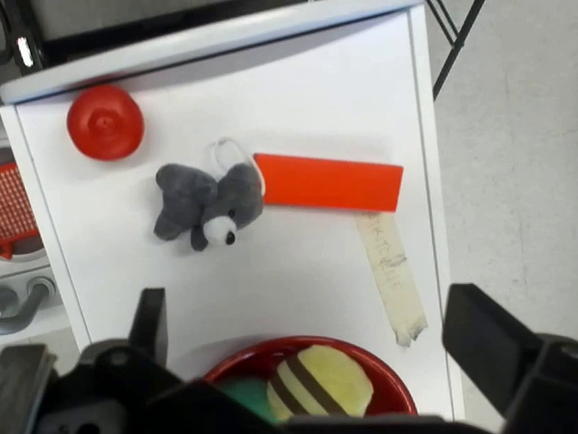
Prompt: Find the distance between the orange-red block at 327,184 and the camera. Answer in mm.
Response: 314

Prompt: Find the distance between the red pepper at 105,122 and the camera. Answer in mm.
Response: 263

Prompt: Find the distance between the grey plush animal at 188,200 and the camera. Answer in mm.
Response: 292

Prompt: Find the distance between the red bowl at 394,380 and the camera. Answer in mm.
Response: 312

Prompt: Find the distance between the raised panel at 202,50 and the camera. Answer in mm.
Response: 256

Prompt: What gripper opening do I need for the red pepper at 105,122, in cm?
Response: 4

